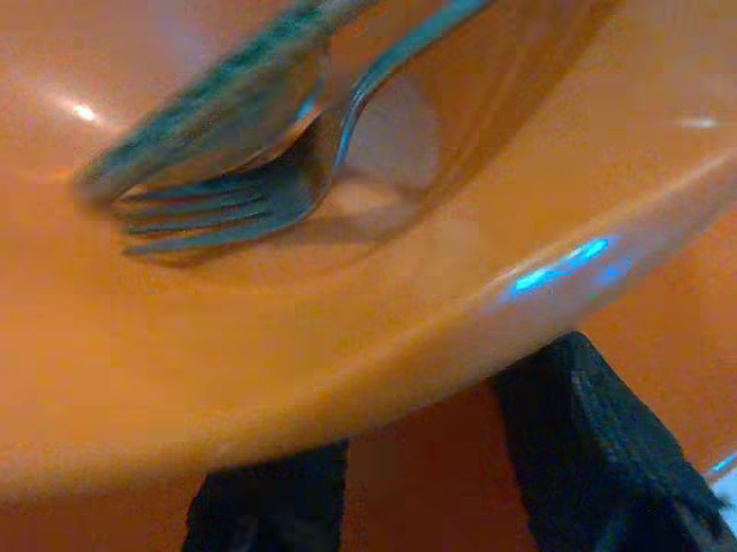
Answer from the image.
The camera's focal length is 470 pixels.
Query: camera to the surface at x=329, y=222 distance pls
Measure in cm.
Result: about 9.7cm
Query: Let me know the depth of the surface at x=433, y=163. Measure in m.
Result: about 0.098m
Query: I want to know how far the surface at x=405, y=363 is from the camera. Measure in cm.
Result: about 6.7cm
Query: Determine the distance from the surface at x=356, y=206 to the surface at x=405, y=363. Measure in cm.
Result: about 4.3cm
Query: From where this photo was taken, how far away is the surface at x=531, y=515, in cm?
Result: about 6.5cm
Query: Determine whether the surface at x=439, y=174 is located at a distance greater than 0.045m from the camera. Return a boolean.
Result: true
